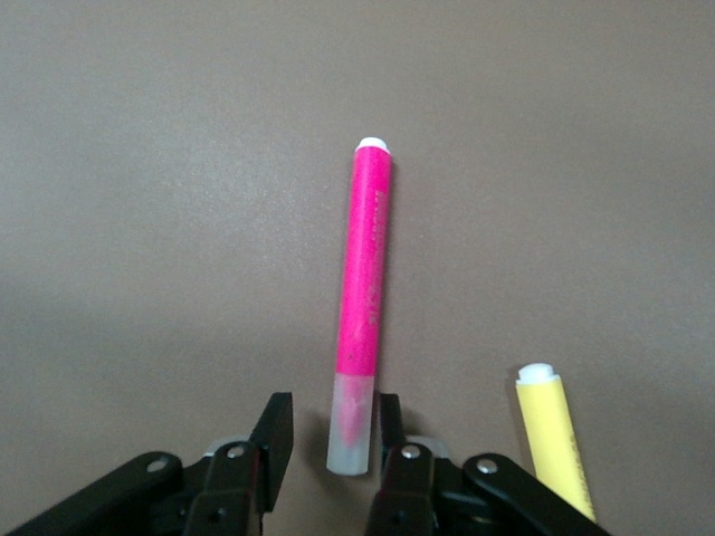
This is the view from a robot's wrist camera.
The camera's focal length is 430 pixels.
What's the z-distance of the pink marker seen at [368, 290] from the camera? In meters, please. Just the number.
0.17
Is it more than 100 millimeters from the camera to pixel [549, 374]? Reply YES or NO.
YES.
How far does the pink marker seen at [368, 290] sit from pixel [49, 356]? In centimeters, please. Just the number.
15
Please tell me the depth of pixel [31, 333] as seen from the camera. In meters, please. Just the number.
0.20
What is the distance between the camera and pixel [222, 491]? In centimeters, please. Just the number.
9
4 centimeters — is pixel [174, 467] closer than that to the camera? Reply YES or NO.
NO.
